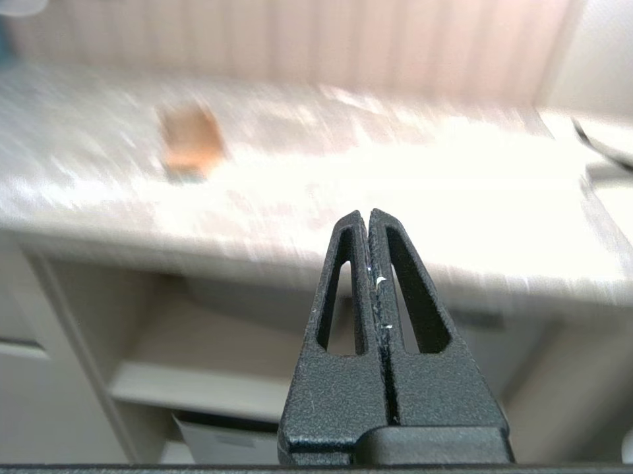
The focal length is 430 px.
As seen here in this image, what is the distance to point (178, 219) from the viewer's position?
48.7cm

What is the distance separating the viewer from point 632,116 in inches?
31.57

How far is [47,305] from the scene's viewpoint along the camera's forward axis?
0.605 m

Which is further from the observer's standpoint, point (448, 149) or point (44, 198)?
point (448, 149)

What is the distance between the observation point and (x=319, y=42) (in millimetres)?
792

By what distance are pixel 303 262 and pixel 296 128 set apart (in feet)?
1.046

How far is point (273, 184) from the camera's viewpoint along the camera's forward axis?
0.556 metres

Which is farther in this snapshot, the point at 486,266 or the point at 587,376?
the point at 587,376

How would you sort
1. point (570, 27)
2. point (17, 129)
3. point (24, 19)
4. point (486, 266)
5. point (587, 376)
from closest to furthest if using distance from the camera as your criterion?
point (486, 266) → point (587, 376) → point (17, 129) → point (570, 27) → point (24, 19)

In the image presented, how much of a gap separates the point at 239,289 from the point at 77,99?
43.4 centimetres

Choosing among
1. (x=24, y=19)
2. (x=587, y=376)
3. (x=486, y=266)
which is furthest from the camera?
(x=24, y=19)

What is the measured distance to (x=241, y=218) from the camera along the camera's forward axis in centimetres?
49.5

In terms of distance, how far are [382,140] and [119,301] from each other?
537 mm

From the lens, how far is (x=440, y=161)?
63.0 centimetres

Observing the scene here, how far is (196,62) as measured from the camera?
2.771 ft

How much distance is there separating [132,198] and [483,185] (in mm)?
455

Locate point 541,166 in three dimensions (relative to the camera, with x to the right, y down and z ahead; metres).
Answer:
(0.344, -0.107, 0.641)

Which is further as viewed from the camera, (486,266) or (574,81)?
(574,81)

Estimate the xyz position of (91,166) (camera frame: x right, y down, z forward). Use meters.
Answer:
(-0.291, -0.091, 0.562)

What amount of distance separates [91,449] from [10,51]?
81.4 centimetres

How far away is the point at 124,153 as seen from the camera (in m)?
0.595

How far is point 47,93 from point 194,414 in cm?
66.4

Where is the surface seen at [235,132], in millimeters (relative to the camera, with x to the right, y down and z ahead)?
(-124, -161, 665)
